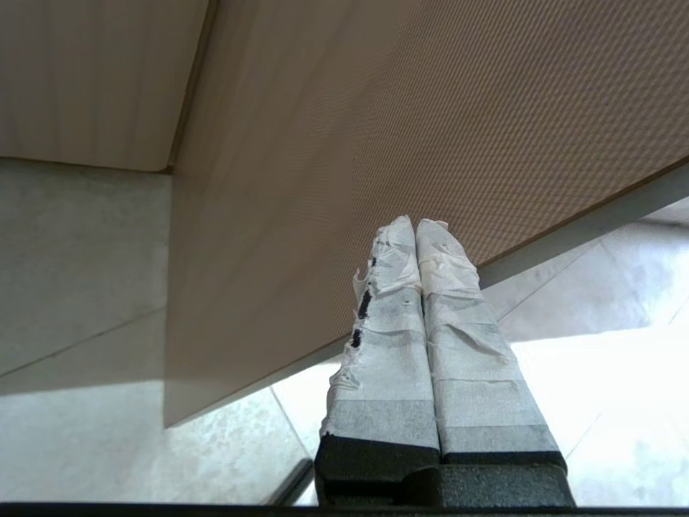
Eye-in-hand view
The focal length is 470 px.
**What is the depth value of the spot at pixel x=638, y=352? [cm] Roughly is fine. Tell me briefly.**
Seen from the camera, the spot at pixel x=638, y=352 lies at a depth of 125 cm.

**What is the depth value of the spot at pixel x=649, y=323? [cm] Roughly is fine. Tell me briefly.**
Seen from the camera, the spot at pixel x=649, y=323 lies at a depth of 132 cm.

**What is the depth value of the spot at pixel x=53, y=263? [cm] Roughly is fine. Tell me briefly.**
Seen from the camera, the spot at pixel x=53, y=263 lies at a depth of 71 cm.

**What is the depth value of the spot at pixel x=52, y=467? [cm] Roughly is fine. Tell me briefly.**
Seen from the camera, the spot at pixel x=52, y=467 lies at a depth of 61 cm.

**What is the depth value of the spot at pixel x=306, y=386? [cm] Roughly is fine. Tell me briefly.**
Seen from the camera, the spot at pixel x=306, y=386 lies at a depth of 81 cm.

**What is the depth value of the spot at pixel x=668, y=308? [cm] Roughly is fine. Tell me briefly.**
Seen from the camera, the spot at pixel x=668, y=308 lies at a depth of 140 cm.

